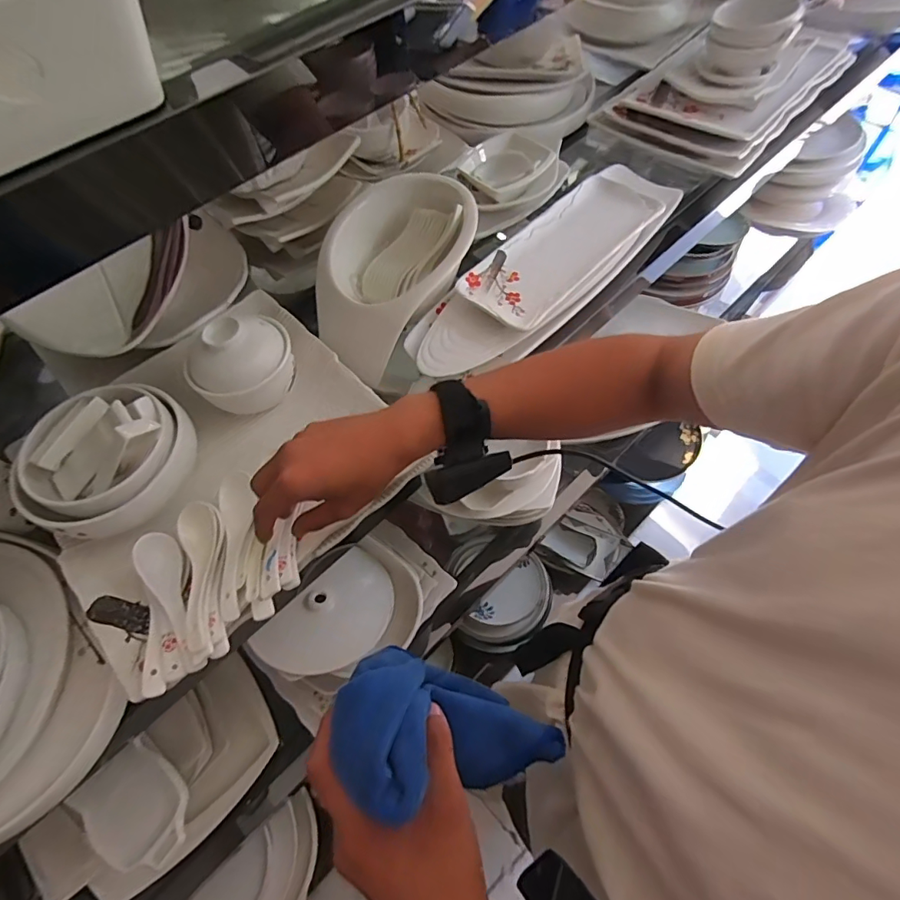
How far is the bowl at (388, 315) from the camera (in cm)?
62.2
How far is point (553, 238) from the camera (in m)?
0.613
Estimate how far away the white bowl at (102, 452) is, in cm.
44.2
